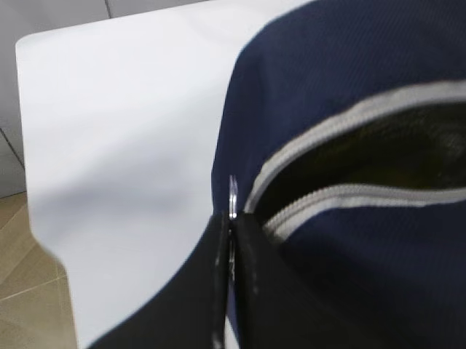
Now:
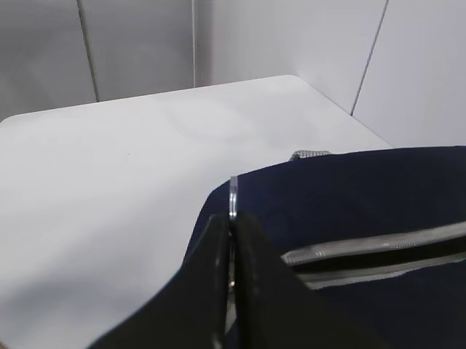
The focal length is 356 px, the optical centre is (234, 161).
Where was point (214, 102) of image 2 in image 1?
[244, 16]
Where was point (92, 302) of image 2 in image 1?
[133, 205]
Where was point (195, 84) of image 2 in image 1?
hidden
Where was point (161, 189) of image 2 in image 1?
[194, 101]
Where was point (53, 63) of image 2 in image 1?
out of view
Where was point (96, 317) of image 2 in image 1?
[139, 219]
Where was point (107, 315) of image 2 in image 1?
[150, 218]
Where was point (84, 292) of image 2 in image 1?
[123, 197]
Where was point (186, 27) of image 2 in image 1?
out of view
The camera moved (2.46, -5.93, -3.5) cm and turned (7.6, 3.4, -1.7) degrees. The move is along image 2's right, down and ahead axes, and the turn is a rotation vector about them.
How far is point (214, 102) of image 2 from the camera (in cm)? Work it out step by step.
In image 1: (244, 16)
Lens distortion: small
With the camera's turn undone = (244, 16) rotated by (-7.6, -3.4, 1.7) degrees = (226, 69)
Shift in y = 69 − 102 = -33 px
Pixels from centre = 69 − 161 = -92 px
Depth = (focal length × move down − pixels from centre × move ahead) / shift = (356 × (-5.93) − (-92) × (-3.5)) / (-33) = (-2111.08 − 322) / (-33) = -2433.08 / (-33) = 73.7 cm
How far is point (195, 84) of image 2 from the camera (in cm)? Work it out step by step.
In image 1: hidden, so can't triangulate
Depth ≈ 153.5 cm
